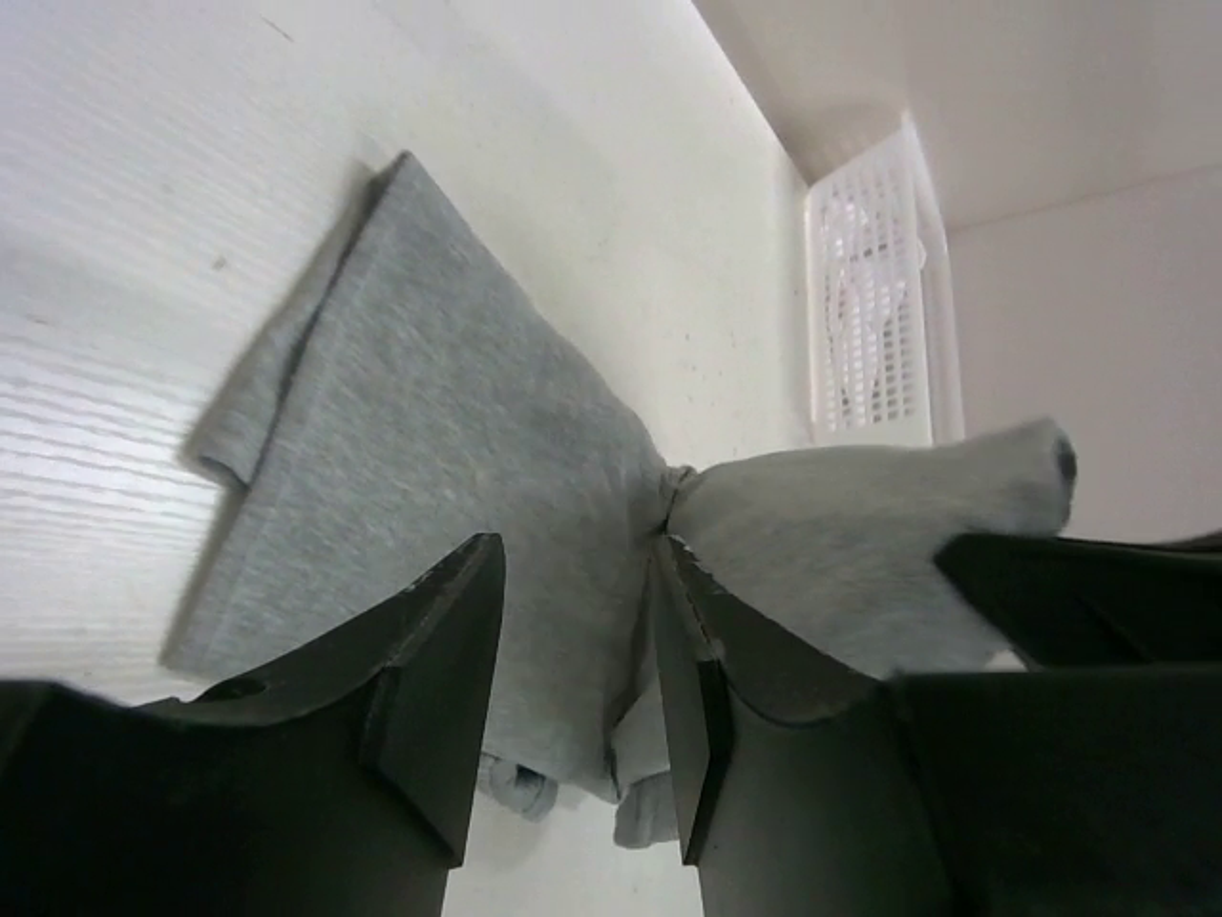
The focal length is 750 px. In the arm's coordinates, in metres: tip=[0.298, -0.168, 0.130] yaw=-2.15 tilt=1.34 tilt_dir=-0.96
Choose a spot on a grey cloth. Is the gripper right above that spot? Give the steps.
Grey cloth: at (409, 411)
Spot straight below the gripper: (243, 582)
Error right in the image ≈ 0.048 m
Error up in the image ≈ 0.062 m
Image right, in the arm's axes = (cos(yaw), sin(yaw)) = (cos(-2.15), sin(-2.15)) = (-0.547, -0.837)
Image up, in the arm's axes = (-sin(yaw), cos(yaw)) = (0.837, -0.547)
Move = error right × image right + error up × image up = 0.048 × (-0.547, -0.837) + 0.062 × (0.837, -0.547) = (0.026, -0.074) m
New position = tip + move = (0.298, -0.168) + (0.026, -0.074) = (0.324, -0.242) m
Distance to move = √(0.026² + (-0.074)²) = 0.078 m
Lined up (within 0.02 m)? 0.078 ≥ 0.02, so no
